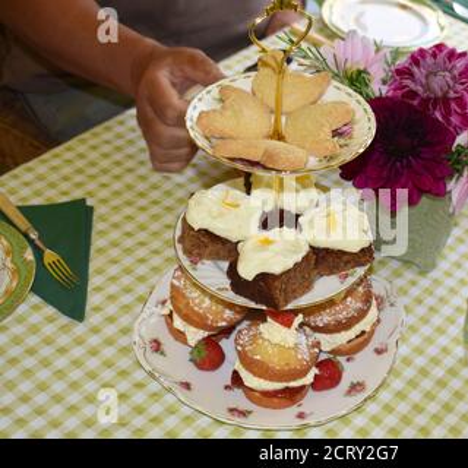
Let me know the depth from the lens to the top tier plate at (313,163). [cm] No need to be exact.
100

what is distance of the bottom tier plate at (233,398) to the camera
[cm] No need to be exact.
113

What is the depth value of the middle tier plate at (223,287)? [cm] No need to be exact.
107

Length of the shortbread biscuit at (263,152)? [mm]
74

